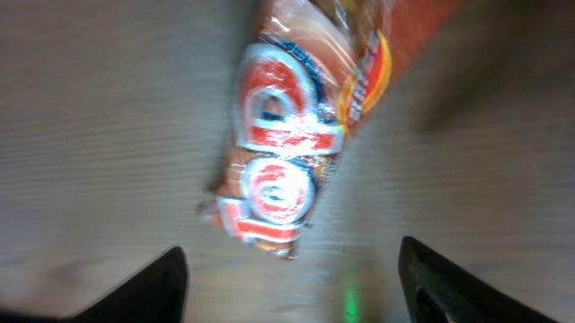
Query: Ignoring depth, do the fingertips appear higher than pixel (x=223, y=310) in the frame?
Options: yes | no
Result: yes
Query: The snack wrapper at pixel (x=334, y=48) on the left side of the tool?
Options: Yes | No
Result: No
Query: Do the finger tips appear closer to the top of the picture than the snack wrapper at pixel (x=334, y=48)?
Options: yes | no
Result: no
